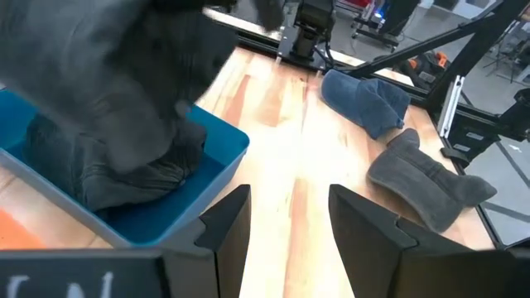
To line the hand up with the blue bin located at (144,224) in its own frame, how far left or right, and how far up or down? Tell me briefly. Move 14.9 cm left and 12.5 cm down.
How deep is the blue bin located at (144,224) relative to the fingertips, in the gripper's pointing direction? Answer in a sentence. In the gripper's forward direction, the gap from the tips to the blue bin located at (144,224) measures 15.8 cm.
